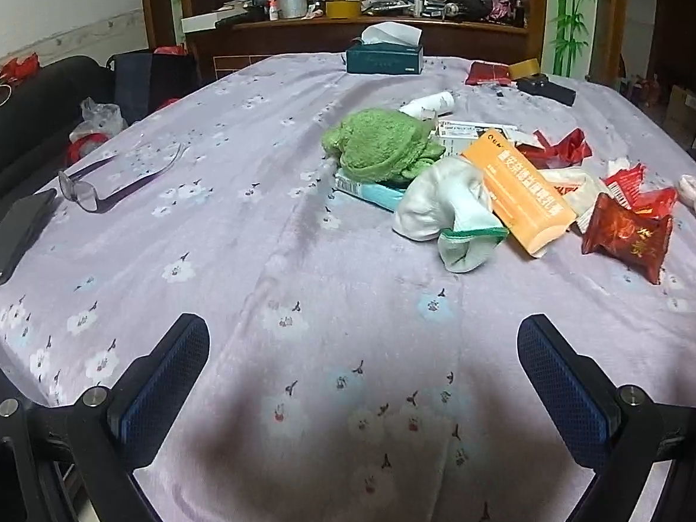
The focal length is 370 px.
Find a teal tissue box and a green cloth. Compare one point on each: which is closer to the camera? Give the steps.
Teal tissue box: pixel (384, 56), depth ~ 66.2 cm
Green cloth: pixel (384, 146), depth ~ 27.2 cm
Depths: 27.2 < 66.2
Closer to the camera: green cloth
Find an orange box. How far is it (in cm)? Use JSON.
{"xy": [520, 193], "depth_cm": 24.9}
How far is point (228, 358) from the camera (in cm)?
17.4
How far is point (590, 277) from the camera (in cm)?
22.0
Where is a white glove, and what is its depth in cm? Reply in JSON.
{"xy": [443, 207], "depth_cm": 21.7}
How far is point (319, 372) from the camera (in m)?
0.169
